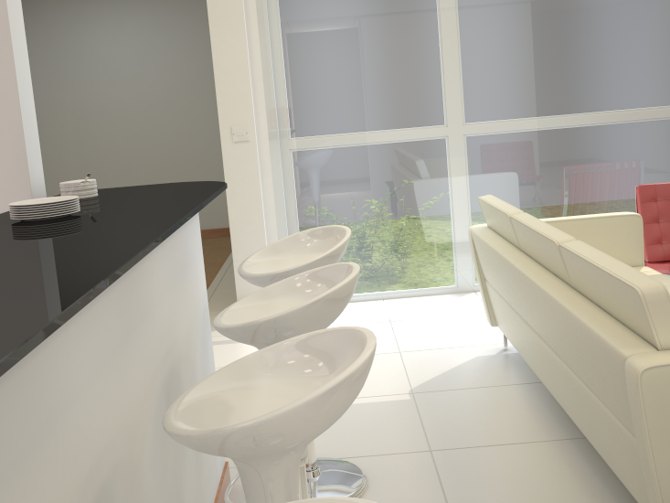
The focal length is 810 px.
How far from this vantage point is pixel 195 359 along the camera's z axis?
9.27ft

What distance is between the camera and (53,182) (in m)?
10.0

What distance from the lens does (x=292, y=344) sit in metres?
1.84

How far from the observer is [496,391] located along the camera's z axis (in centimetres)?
410

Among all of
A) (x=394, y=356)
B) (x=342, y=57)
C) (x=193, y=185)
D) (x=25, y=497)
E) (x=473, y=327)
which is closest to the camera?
(x=25, y=497)

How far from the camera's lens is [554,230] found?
3.19 meters

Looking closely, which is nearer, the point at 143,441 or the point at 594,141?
the point at 143,441

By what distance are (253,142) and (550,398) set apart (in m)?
2.89

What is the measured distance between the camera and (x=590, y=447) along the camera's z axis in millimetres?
3388

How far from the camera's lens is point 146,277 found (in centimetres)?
220

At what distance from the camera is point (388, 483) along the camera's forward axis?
323 centimetres

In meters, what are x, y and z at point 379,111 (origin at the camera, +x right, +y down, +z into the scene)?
(0.33, -1.04, 5.94)

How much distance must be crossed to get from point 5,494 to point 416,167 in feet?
16.5

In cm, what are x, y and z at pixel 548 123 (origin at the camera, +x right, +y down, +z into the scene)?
(159, -95, 597)

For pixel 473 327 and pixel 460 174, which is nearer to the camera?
pixel 473 327

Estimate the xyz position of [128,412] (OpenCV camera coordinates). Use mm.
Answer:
(-485, 378, 1920)

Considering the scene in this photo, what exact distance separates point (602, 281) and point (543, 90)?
12.1 feet

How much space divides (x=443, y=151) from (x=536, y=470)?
3203 mm

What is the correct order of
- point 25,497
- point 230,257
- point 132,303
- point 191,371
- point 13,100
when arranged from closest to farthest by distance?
1. point 25,497
2. point 132,303
3. point 191,371
4. point 13,100
5. point 230,257

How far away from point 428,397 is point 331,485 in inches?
42.4

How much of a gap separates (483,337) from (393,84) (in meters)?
2.03

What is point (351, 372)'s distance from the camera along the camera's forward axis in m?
1.49

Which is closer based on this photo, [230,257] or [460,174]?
[460,174]
